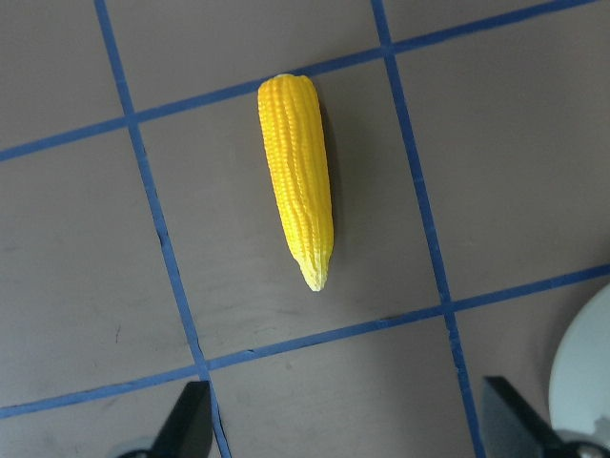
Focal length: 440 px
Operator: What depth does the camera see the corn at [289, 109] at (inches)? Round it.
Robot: Roughly 14 inches.
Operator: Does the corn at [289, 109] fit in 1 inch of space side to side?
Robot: No.
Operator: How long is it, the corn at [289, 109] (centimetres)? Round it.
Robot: Roughly 18 centimetres.
